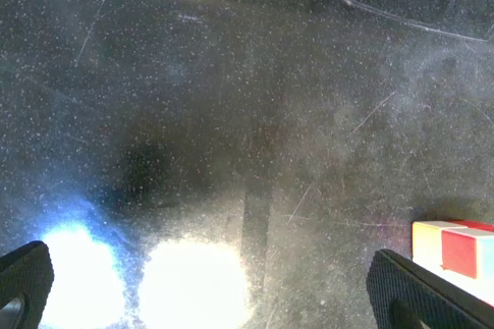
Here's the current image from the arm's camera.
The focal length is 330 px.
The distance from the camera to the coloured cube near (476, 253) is 7.7 inches.
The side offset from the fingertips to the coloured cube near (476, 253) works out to 6.0 inches to the right.
